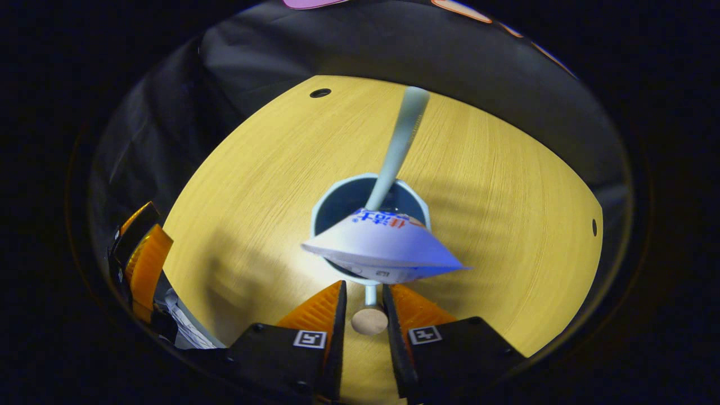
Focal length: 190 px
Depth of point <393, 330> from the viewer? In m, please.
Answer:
About 0.075 metres
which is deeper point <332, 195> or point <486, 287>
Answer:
Point <486, 287>
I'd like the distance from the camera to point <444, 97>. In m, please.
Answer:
About 0.336 metres
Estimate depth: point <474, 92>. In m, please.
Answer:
About 0.265 metres
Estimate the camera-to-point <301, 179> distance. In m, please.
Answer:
About 0.264 metres
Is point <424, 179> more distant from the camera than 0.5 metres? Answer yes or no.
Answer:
No
